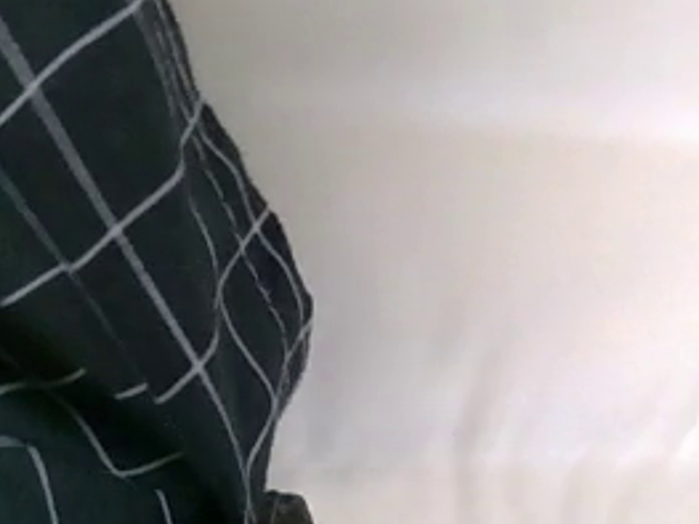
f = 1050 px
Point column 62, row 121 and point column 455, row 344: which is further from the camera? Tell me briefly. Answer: point column 455, row 344
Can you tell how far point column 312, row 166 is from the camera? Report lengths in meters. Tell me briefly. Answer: I'd say 0.272 meters.
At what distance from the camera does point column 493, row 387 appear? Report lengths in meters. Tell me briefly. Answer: About 0.320 meters from the camera.
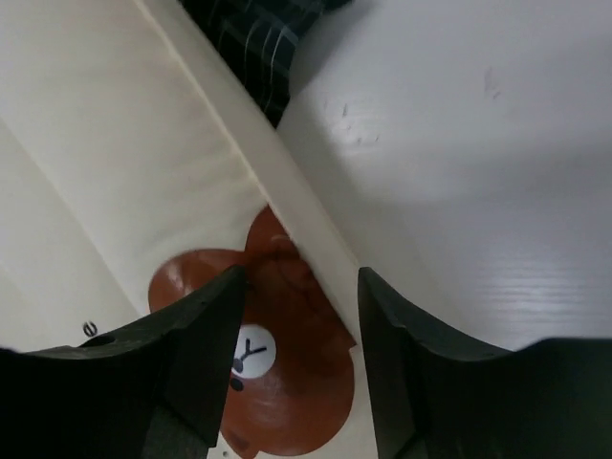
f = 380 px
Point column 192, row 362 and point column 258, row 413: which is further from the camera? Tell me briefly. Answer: point column 258, row 413
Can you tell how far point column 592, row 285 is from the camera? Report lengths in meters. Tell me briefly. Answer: I'd say 0.184 meters.
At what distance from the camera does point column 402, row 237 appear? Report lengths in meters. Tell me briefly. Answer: About 0.206 meters from the camera.
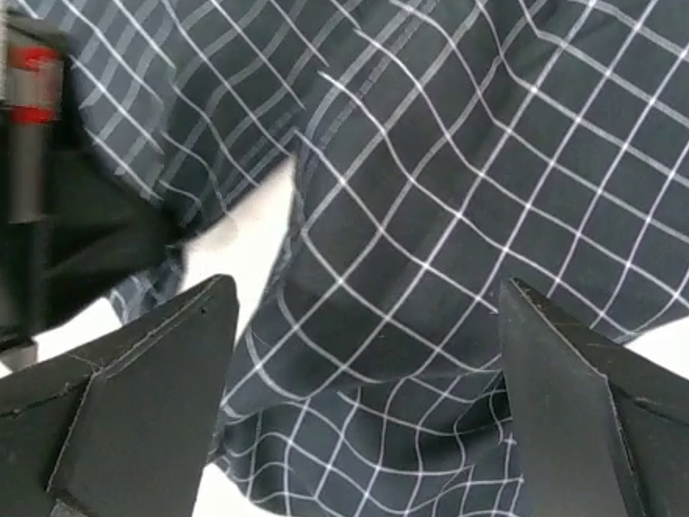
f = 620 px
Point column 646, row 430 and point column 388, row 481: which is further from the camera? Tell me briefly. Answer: point column 388, row 481
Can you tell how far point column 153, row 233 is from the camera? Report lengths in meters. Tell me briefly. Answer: I'd say 0.261 meters.
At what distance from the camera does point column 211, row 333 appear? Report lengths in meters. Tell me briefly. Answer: About 0.131 meters from the camera.
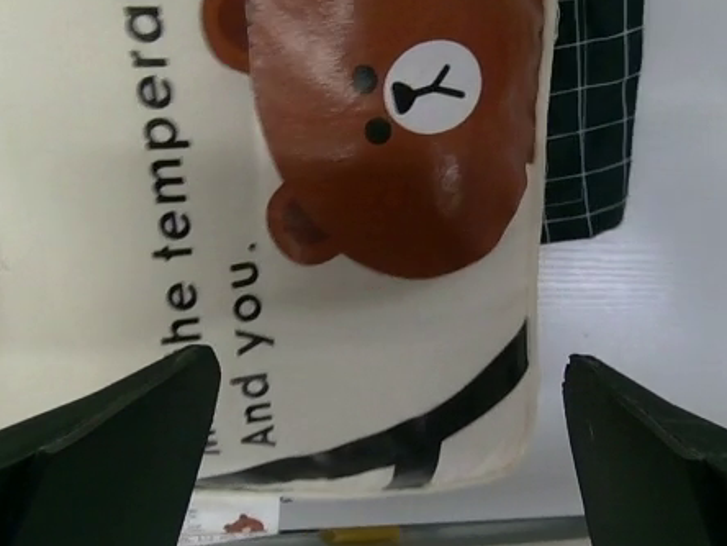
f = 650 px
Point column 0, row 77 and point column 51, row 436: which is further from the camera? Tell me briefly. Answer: point column 0, row 77
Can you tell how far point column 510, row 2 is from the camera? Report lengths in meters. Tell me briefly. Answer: I'd say 0.159 meters.
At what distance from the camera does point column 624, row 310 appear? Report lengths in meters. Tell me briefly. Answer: About 0.276 meters from the camera.
